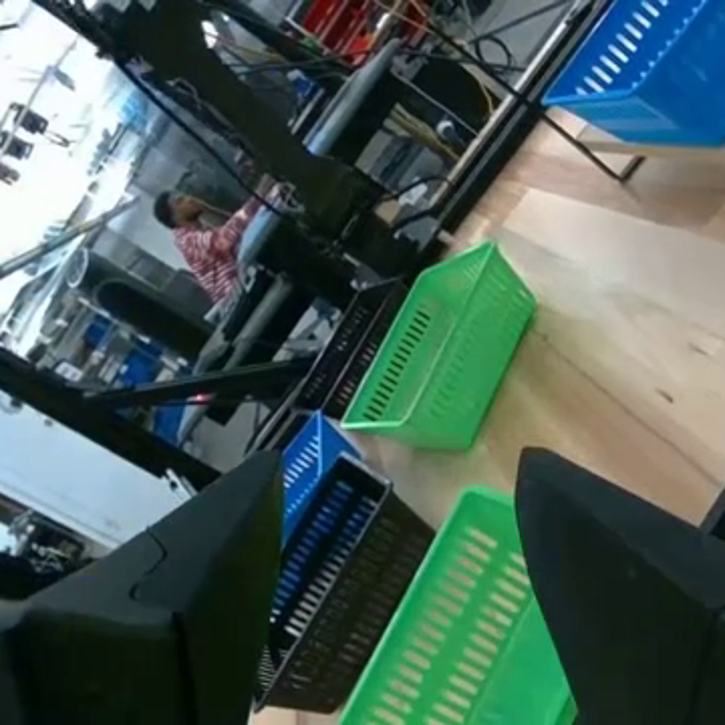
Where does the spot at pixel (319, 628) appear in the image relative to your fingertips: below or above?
below
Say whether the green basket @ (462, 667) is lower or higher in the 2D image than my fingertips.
lower
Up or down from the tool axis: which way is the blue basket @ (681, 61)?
up
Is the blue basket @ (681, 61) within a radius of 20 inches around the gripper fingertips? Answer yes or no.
yes
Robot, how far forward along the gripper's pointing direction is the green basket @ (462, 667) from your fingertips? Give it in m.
approximately 0.141 meters
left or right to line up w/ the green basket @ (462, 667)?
right
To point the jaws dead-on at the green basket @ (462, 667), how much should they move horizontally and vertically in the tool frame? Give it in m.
0.046 meters to the right, 0.182 meters down
